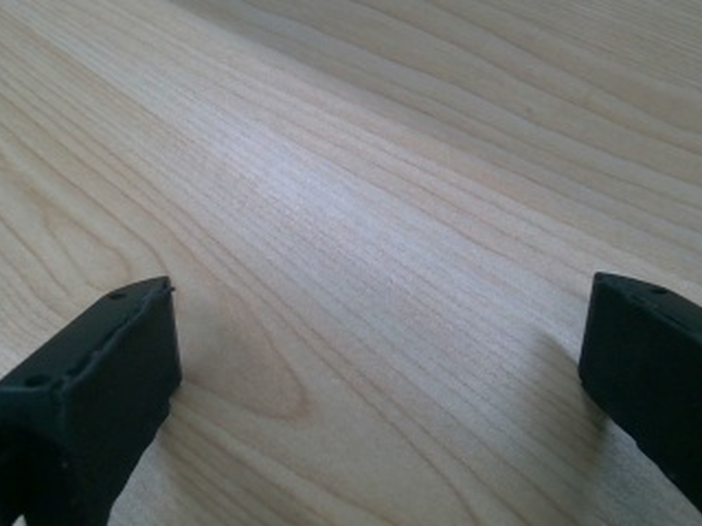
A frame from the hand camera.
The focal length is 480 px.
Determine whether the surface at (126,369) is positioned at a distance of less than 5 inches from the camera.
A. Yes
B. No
A
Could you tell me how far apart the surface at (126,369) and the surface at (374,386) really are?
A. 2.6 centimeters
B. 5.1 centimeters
B
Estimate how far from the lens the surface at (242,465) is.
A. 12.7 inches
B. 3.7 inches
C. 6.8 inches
B
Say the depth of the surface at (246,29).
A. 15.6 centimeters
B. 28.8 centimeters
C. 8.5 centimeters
A
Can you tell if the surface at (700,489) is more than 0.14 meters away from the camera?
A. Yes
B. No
B
